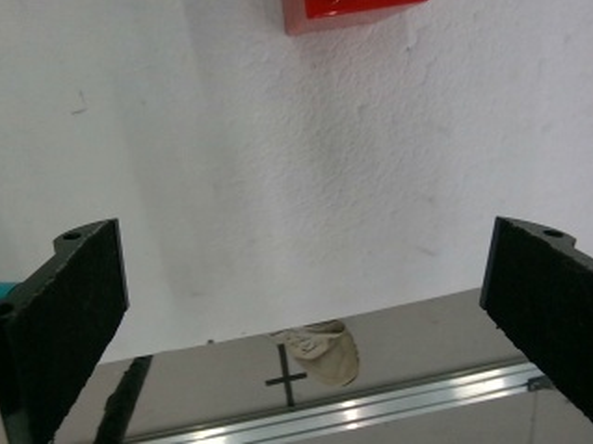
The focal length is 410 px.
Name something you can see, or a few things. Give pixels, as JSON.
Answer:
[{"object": "red cube", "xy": [348, 13]}]

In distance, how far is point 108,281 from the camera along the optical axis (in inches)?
3.51

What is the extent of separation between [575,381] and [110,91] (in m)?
0.146

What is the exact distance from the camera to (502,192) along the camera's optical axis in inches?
6.90

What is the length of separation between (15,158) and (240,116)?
0.265ft

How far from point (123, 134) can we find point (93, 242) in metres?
0.069

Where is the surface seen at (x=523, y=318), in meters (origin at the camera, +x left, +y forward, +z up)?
(-0.048, 0.091, -0.021)

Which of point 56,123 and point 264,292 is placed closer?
point 56,123

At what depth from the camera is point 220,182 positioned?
0.493ft

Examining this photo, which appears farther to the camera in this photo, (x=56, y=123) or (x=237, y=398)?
(x=237, y=398)

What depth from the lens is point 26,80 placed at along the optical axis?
126mm

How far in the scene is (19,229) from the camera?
0.463 feet

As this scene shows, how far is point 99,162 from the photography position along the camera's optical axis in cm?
13.9

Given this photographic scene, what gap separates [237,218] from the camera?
0.156m

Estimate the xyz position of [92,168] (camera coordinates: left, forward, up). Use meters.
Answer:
(0.074, 0.139, 0.019)

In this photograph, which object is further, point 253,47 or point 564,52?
point 564,52

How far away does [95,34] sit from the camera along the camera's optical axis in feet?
0.413

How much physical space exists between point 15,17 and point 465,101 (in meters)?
0.159
